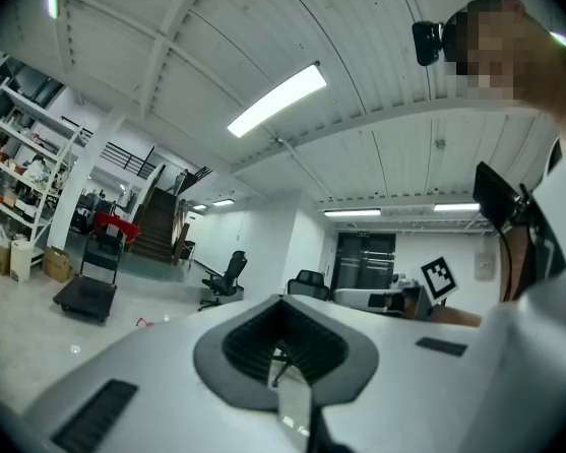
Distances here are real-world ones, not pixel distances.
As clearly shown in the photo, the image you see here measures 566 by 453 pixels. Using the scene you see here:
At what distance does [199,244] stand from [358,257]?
5.958 m

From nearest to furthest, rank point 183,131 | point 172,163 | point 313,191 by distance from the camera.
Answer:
point 183,131 < point 313,191 < point 172,163

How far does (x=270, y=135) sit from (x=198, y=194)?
394.7cm

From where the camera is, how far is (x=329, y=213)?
10.546 ft

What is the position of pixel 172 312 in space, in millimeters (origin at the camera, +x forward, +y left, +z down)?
(1821, 1633, 1291)

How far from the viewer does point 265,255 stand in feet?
11.102

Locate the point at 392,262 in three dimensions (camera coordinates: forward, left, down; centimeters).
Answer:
(388.8, -319.8, 107.8)

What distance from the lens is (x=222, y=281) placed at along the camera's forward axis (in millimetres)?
2405

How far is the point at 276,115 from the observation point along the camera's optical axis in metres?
1.661

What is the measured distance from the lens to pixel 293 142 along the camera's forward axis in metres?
1.961

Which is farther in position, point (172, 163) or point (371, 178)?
point (172, 163)

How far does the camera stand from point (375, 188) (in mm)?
2645

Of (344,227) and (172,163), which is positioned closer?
(344,227)

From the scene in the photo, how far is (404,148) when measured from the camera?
1.593m

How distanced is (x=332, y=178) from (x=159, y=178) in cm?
822.7

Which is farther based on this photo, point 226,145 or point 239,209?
point 239,209

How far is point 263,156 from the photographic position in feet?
7.790

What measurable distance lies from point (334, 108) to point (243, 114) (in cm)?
100.2

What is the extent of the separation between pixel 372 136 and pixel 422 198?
183.8 centimetres

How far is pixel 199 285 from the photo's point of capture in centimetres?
273.9

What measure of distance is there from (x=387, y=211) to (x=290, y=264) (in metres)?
2.724

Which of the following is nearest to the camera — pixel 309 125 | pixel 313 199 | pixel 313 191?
pixel 309 125

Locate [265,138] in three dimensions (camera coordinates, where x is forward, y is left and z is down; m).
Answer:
(2.105, 0.261, -1.329)
